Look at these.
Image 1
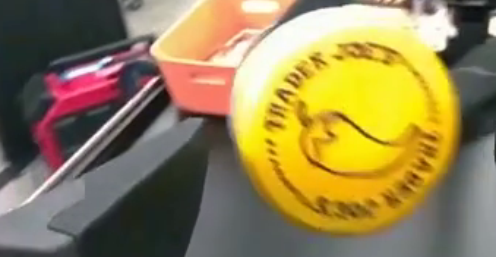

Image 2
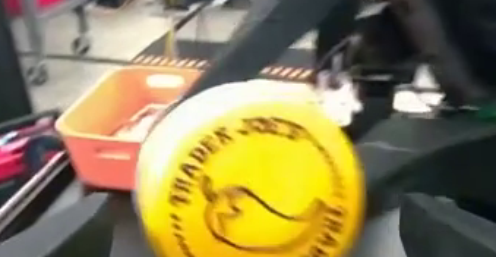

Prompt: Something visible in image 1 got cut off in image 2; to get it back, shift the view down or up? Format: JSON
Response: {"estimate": "down"}

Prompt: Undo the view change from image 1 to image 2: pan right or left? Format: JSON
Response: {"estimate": "left"}

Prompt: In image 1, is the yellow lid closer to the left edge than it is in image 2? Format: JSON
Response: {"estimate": "no"}

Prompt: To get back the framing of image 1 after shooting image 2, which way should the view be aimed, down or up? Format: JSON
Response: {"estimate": "down"}

